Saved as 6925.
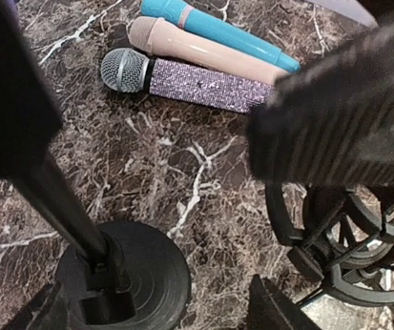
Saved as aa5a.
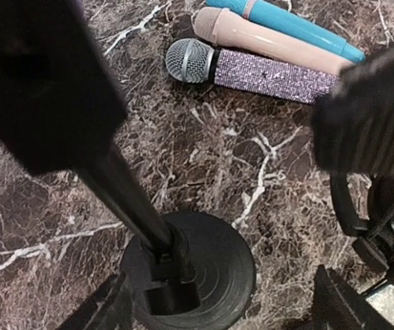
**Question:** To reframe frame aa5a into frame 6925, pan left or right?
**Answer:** right

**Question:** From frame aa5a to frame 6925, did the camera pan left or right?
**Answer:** right

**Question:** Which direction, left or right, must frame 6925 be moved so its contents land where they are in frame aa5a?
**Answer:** right

